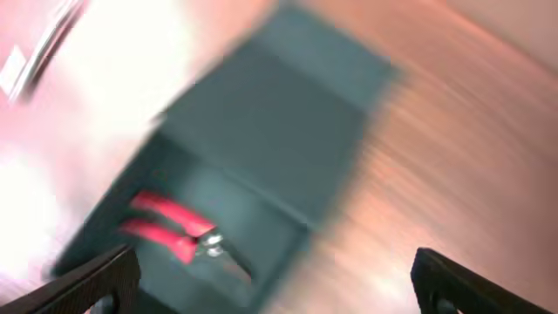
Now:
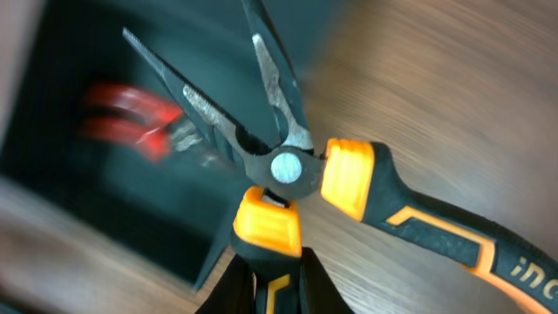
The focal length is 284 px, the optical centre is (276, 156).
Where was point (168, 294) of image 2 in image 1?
out of view
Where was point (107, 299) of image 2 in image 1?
out of view
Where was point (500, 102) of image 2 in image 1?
[458, 261]
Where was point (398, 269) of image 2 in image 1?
out of view
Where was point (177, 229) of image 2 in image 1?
out of view
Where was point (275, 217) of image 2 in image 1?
out of view
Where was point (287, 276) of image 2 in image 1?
moved
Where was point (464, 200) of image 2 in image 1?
out of view
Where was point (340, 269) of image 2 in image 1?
out of view
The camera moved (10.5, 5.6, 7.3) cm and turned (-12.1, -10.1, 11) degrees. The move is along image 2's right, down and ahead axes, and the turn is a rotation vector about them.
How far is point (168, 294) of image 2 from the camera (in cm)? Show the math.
Same point in image 1: out of view, so can't triangulate
Depth: about 32.0 cm
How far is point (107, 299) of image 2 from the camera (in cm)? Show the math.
Same point in image 1: out of view, so can't triangulate
Depth: about 33.2 cm
